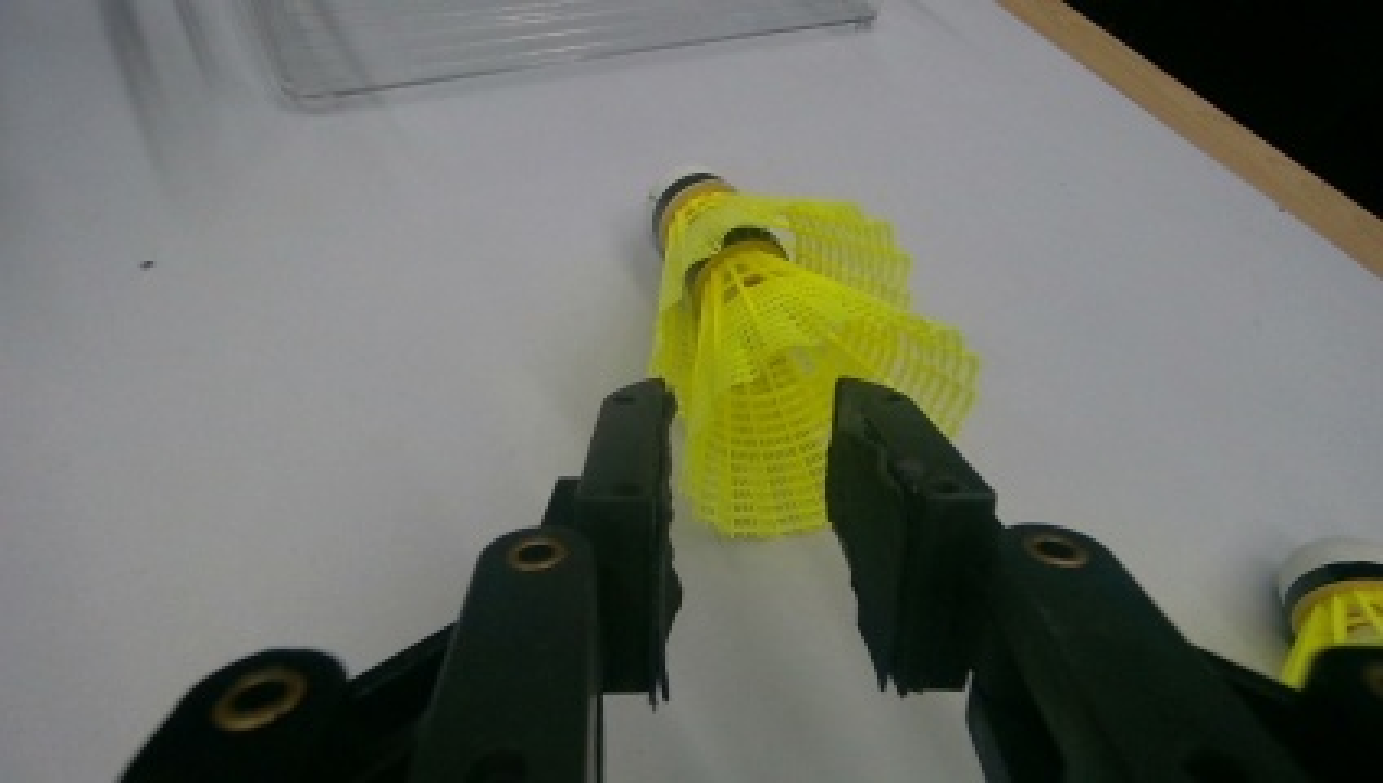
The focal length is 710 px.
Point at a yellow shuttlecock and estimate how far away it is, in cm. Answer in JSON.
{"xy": [784, 318], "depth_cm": 14.6}
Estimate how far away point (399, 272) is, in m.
0.193
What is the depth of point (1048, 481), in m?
0.190
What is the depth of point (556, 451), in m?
0.170
